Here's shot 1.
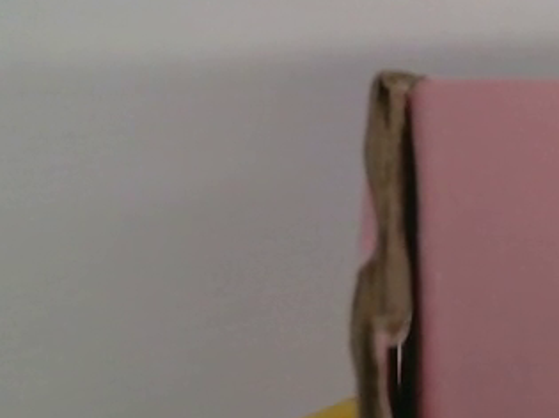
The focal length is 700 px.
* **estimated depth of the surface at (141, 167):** 23.7 cm
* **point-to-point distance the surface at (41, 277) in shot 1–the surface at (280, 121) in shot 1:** 9.5 cm
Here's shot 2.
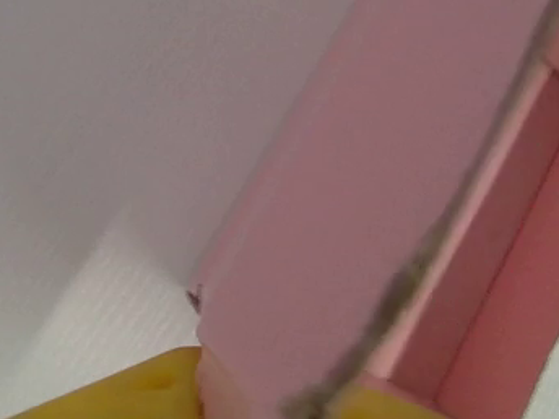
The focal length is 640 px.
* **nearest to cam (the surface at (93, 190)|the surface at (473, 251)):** the surface at (93, 190)
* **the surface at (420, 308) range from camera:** 23.7 cm
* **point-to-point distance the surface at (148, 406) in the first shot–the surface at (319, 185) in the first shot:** 9.1 cm
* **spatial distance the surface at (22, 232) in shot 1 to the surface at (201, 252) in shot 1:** 5.2 cm
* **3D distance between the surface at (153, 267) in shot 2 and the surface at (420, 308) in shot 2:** 9.5 cm
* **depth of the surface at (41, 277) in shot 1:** 21.5 cm
